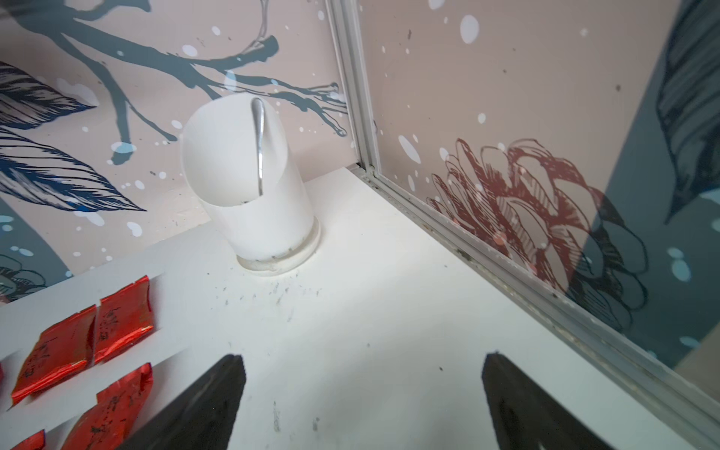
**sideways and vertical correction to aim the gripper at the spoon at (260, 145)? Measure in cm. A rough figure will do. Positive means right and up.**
(-13, 3)

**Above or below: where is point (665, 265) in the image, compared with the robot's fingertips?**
above

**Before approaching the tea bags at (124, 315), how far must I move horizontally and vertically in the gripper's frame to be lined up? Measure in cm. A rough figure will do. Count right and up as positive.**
(-28, -14)

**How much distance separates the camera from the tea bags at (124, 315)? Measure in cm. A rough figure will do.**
30

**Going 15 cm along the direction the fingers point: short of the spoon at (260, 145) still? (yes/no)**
yes

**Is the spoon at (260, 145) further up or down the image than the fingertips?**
up

